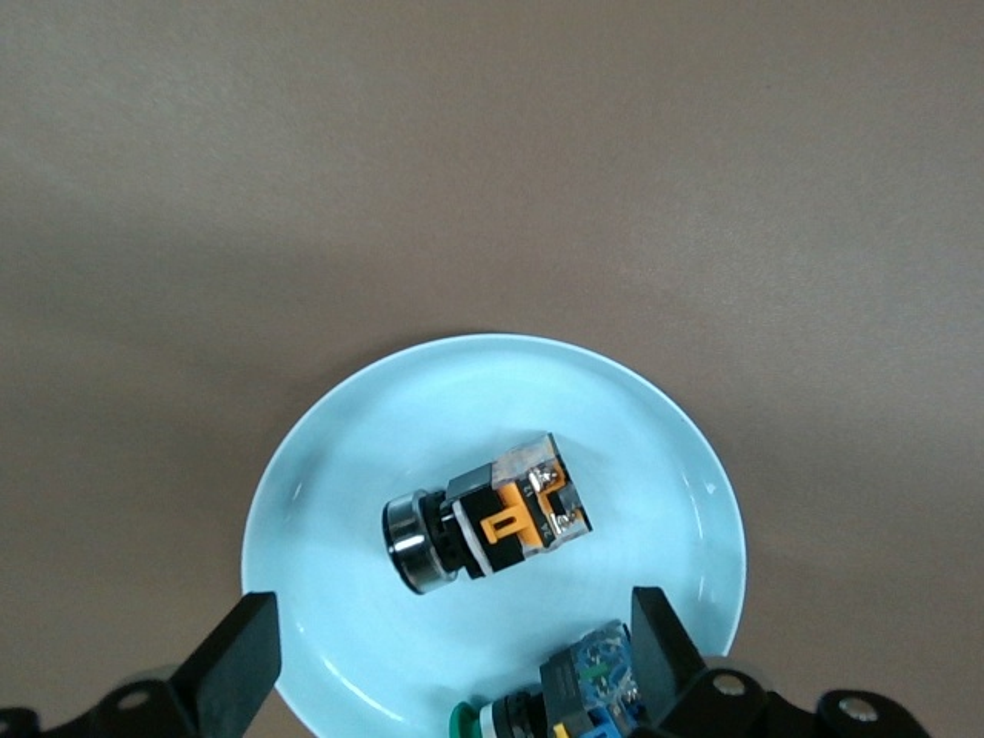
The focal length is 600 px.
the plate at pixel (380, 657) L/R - Left
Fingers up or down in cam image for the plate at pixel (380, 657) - Down
